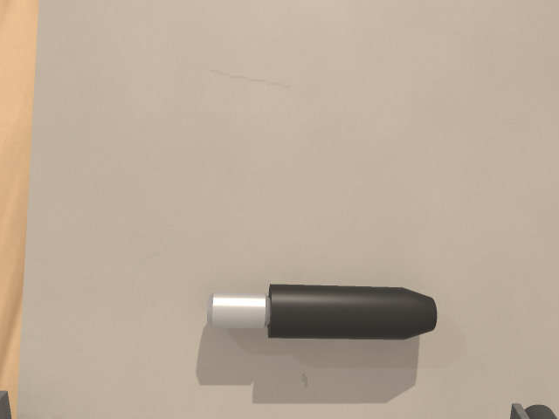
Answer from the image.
Estimate the distance that separates the plug at 326,312 and the point at 241,176.
A) 3.9 centimeters
B) 37.3 centimeters
C) 8.3 centimeters
D) 17.6 centimeters
A
Which is the more faraway one, the point at 479,69 or the plug at 326,312?
A) the plug at 326,312
B) the point at 479,69
B
What distance is there between the point at 44,195 and the point at 410,267?
A) 14.1 centimeters
B) 3.7 centimeters
C) 5.7 centimeters
D) 9.0 centimeters
D
From the point at 39,331, how far is the point at 168,83?
A) 6.6 centimeters
B) 3.4 centimeters
A
i need the depth for the point at 44,195
A) 54.6 centimeters
B) 26.1 centimeters
C) 12.5 centimeters
D) 6.0 centimeters
C
Please report the distance between the lens and the point at 306,32.
A) 13.5 centimeters
B) 21.4 centimeters
A
What's the camera's distance to the point at 168,83?
A) 13.0 centimeters
B) 29.7 centimeters
C) 19.7 centimeters
D) 44.9 centimeters
A
how far apart the point at 306,32 and the point at 479,69
A) 4.8 centimeters
B) 3.3 centimeters
A
